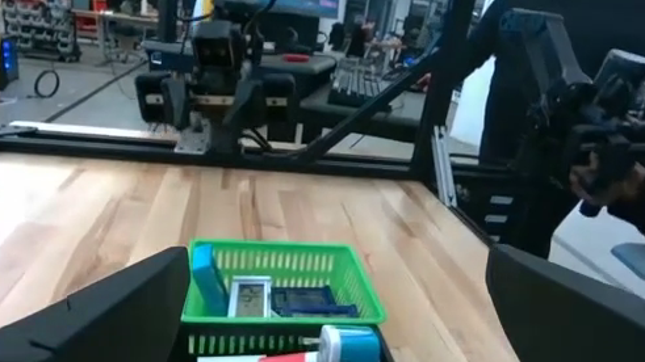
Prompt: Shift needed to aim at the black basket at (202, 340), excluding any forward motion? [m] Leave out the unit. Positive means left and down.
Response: +0.078, +0.141

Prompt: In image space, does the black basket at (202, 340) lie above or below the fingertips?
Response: below

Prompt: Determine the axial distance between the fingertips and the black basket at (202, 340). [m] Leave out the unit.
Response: 0.139

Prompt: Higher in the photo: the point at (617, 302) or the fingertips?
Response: the fingertips

